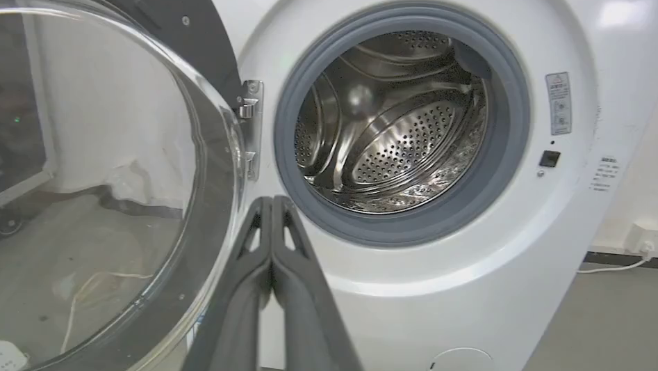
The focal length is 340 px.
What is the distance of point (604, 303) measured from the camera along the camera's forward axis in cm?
102.4

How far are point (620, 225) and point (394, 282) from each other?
1.005 m

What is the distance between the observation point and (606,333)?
910mm

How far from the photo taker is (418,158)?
0.868 meters

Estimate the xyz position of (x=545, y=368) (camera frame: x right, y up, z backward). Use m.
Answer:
(0.469, -0.399, -0.785)

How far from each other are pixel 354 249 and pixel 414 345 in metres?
0.214

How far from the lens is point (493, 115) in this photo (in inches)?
19.33

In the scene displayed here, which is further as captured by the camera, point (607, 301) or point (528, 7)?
point (607, 301)

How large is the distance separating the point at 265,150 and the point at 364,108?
1.363ft

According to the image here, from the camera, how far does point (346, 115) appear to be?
0.833m

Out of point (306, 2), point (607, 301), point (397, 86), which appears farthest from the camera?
point (607, 301)

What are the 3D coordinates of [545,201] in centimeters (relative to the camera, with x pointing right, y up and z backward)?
(30.4, -2.3, -52.1)

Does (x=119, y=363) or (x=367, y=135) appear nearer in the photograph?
(x=119, y=363)

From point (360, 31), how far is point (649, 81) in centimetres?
35.1

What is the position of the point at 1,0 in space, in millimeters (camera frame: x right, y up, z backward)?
(-184, 106, -161)

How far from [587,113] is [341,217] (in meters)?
0.348

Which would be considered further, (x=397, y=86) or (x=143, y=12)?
(x=397, y=86)

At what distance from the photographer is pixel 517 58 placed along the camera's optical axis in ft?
1.465

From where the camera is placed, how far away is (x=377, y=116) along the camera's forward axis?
83.9 cm

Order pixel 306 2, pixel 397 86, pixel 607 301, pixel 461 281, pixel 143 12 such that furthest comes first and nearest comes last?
pixel 607 301, pixel 397 86, pixel 461 281, pixel 306 2, pixel 143 12

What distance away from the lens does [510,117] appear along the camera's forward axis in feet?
1.546

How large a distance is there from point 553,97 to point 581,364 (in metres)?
0.676

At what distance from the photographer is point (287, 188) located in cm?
49.9
